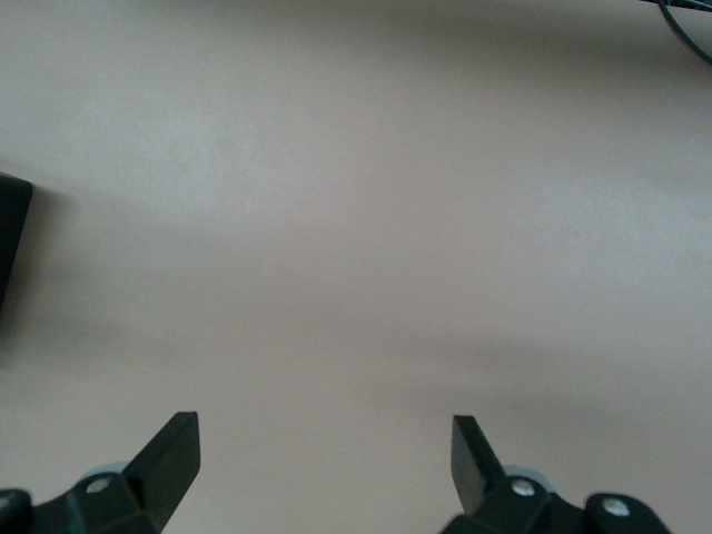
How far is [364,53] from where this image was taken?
539 millimetres

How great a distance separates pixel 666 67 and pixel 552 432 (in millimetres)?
487

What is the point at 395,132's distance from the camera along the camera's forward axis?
544mm

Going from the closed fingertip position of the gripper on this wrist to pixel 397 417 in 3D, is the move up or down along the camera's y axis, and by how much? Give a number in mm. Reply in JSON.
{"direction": "down", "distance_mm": 136}

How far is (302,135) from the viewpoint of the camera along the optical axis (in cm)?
54.6

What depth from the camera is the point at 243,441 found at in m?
0.570

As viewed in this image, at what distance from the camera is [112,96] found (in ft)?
1.790

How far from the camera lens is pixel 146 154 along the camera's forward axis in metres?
0.549

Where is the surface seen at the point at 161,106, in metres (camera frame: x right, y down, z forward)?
(-0.251, -0.208, 0.546)

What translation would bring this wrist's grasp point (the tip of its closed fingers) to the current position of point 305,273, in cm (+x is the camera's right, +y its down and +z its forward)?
(-5.8, -5.4, 39.3)

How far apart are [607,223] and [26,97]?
0.763 meters

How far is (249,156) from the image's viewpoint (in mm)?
548

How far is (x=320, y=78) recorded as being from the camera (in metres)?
0.541

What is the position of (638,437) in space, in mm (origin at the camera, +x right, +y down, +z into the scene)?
(369, 224, 564)

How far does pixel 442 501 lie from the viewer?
0.572 metres

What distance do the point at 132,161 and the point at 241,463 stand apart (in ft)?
1.379

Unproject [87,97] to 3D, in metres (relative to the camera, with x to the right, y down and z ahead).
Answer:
(-0.348, -0.220, 0.546)

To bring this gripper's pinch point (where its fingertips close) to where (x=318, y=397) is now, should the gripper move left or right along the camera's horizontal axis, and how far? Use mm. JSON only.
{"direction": "left", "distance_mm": 42}

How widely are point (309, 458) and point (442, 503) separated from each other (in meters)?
0.187

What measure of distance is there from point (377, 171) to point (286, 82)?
0.528ft

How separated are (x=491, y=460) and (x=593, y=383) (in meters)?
0.529

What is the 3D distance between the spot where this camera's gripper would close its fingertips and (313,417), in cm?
42.9
